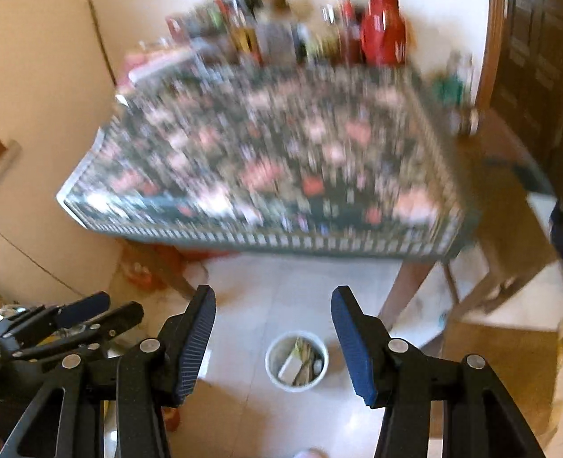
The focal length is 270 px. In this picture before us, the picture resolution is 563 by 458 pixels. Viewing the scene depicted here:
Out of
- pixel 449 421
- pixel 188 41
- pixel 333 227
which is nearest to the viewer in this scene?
pixel 449 421

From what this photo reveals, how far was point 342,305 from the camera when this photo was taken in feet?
0.348

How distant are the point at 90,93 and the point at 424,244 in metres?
1.255

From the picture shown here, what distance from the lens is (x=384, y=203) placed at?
0.314 meters

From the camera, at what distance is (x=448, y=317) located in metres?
0.788

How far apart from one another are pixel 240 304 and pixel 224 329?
0.383 ft

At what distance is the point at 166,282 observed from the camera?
81.3cm

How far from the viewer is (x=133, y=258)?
101.0cm

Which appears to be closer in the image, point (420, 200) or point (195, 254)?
point (420, 200)

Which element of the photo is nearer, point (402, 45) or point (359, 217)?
point (359, 217)

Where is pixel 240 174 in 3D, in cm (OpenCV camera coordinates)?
(-5.9, -7.9, 38.7)

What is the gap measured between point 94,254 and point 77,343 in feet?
3.679

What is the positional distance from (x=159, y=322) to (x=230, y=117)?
0.885m

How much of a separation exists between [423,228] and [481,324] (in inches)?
13.31

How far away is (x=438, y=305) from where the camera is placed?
0.886 m

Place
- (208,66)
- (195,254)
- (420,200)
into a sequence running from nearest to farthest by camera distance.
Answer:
1. (420,200)
2. (208,66)
3. (195,254)

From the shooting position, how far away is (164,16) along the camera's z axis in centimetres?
72.2

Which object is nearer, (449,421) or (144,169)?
(449,421)

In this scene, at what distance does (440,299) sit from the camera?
899 millimetres

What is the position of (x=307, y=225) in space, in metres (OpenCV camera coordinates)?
(0.034, -0.004, 0.355)

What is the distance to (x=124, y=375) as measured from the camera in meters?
0.060

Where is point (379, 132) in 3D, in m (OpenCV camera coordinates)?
(0.154, -0.149, 0.392)

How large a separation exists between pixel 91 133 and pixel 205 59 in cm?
69.5
